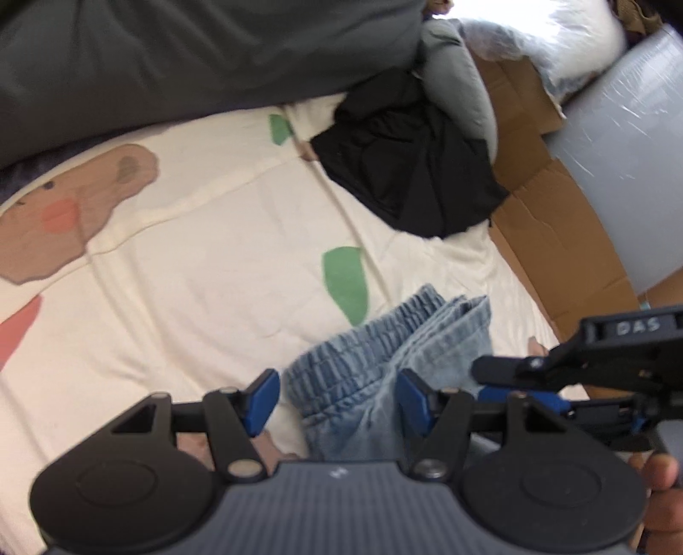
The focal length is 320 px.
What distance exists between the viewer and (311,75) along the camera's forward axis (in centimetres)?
31.7

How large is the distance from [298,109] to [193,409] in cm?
39.4

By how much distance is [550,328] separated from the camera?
1.786ft

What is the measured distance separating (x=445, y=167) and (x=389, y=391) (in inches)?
12.39

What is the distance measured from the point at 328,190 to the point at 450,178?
172 mm

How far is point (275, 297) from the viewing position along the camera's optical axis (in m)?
0.247

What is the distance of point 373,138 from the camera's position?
0.360 m

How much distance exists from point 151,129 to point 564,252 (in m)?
0.757

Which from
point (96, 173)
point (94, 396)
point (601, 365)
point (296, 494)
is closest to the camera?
point (296, 494)

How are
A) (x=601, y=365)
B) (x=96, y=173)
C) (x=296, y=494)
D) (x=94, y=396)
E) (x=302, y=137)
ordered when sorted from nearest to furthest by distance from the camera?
(x=296, y=494) → (x=601, y=365) → (x=94, y=396) → (x=96, y=173) → (x=302, y=137)

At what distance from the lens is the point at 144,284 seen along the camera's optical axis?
0.653ft

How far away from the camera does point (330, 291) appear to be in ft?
0.900

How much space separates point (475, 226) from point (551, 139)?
0.350 m

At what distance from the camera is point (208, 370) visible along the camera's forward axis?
0.200 metres

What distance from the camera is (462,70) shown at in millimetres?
341

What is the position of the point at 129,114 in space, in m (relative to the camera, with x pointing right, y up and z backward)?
(-0.202, 0.178, -0.217)

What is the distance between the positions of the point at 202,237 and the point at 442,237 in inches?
11.70

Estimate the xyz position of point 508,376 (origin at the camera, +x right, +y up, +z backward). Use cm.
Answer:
(8.9, -4.1, -14.6)

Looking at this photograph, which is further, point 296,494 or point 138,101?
point 138,101

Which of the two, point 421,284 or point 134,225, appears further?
point 421,284

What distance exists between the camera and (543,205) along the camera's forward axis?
56.4cm

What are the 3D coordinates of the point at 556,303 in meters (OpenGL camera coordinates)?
(0.498, -0.010, -0.602)
